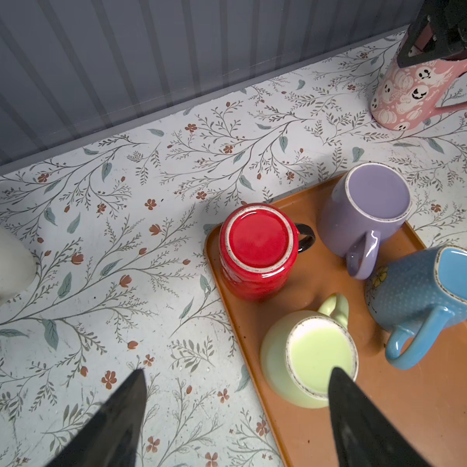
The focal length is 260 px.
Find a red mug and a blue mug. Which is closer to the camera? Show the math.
Red mug: at (260, 245), depth ≈ 26.4 cm
Blue mug: at (424, 292), depth ≈ 24.0 cm
Depths: 24.0 < 26.4
Closer: blue mug
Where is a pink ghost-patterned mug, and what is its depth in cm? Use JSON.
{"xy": [411, 90], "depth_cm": 37.2}
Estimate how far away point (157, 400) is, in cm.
28.6
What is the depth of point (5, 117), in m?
0.383
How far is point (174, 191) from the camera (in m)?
0.390
